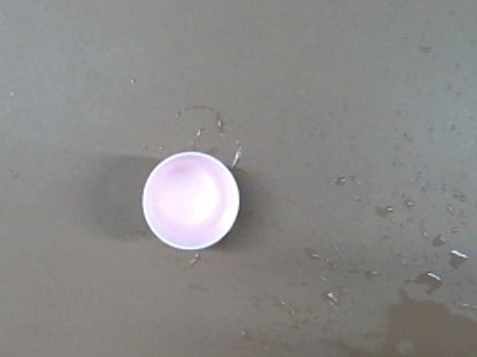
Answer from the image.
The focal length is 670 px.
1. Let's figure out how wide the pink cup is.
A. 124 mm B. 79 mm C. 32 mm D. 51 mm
B
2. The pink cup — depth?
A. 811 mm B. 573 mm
B
